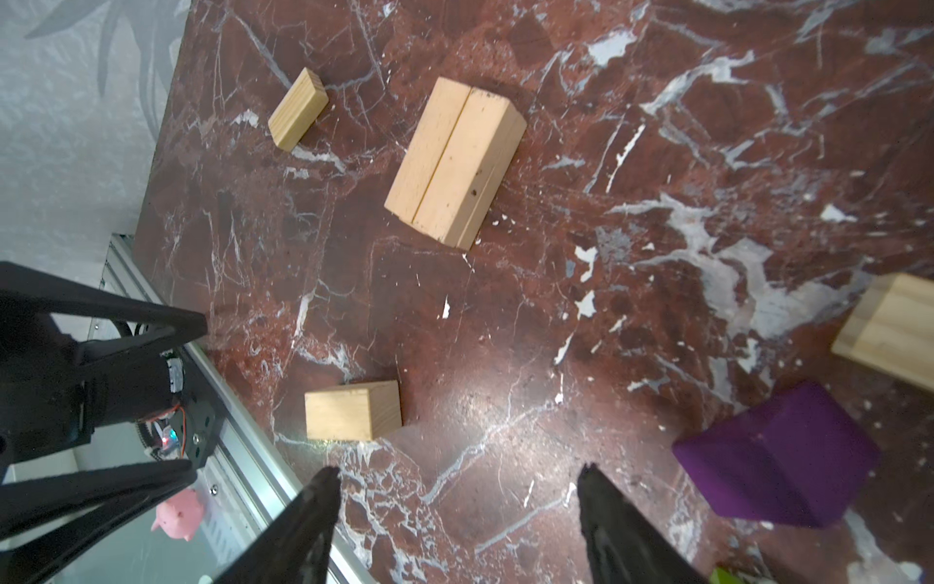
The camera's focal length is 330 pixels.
(1) Suppose the left side of the image were blacked out. Would the purple block at [780, 465] be hidden?
(A) no
(B) yes
Solution: (A) no
(2) Which side of the purple block at [780, 465] is the pale wood block at [348, 412] not on, left or right?
(A) left
(B) right
Solution: (B) right
